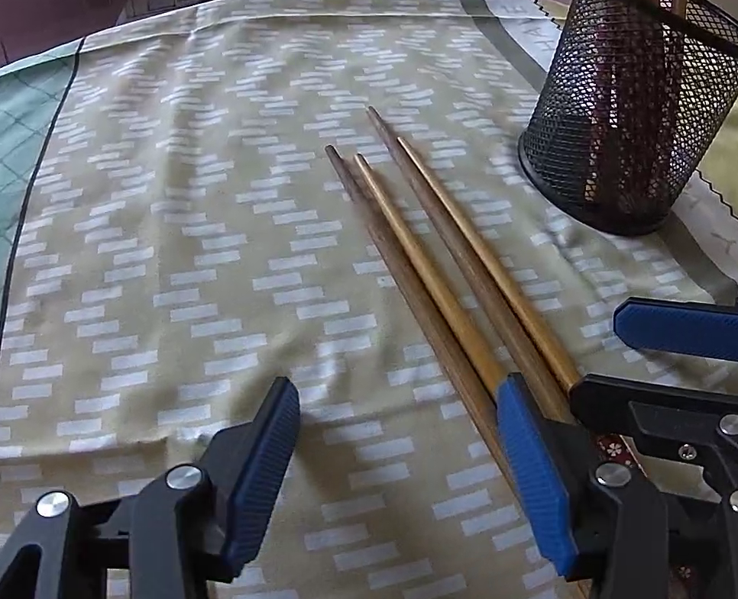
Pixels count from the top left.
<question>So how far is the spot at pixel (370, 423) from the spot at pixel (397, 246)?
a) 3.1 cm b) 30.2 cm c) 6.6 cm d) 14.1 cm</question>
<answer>c</answer>
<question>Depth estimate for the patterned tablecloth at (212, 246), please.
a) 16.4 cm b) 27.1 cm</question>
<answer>a</answer>
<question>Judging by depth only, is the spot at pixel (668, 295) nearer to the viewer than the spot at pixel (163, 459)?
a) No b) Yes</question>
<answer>a</answer>
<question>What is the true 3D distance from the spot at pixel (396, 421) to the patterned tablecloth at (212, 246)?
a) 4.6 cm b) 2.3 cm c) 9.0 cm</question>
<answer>c</answer>
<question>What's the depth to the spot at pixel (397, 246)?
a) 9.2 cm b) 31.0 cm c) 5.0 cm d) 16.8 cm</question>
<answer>d</answer>
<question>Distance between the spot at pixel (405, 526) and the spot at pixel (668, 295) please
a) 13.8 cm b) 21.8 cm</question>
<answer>a</answer>
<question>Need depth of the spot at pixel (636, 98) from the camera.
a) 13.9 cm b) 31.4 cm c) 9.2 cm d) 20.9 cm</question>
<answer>a</answer>
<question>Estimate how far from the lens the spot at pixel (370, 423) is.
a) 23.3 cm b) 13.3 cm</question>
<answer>b</answer>
